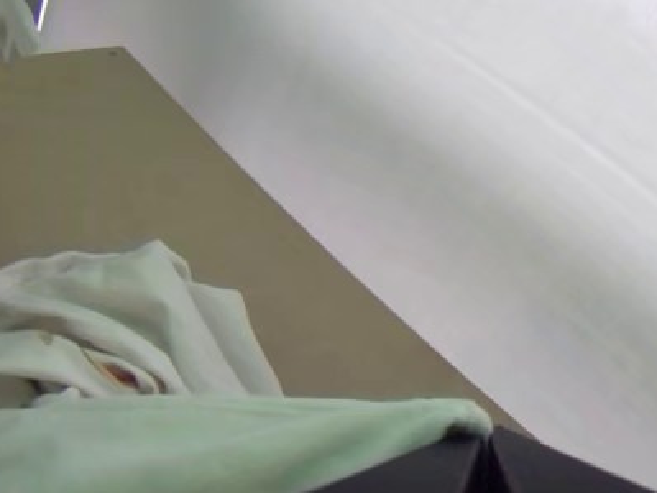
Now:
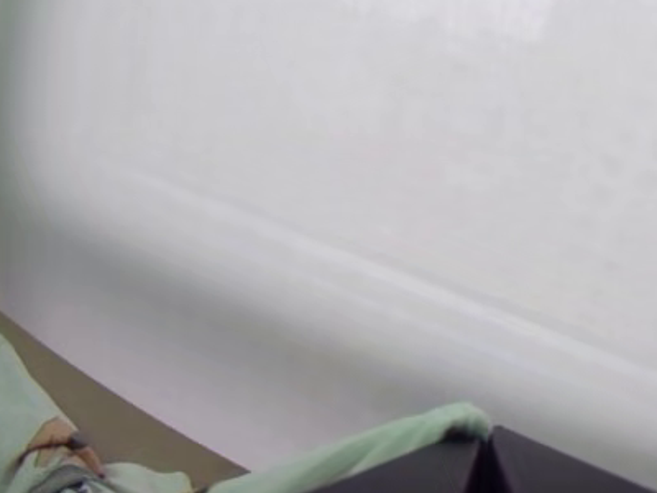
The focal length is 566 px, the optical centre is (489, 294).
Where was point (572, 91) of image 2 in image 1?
out of view
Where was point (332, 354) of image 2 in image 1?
[592, 264]
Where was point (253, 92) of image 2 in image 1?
out of view
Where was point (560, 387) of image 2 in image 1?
out of view
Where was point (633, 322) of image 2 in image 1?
out of view
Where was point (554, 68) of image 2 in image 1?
out of view
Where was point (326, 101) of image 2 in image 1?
out of view
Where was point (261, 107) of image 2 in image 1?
out of view
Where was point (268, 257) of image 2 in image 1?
[560, 136]
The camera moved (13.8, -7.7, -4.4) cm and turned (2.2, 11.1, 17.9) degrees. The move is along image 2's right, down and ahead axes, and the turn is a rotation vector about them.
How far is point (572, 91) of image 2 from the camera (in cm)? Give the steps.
Match in image 1: out of view, so can't triangulate
Depth ≈ 41.4 cm
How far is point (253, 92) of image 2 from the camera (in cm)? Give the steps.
Match in image 1: out of view, so can't triangulate
Depth ≈ 44.4 cm
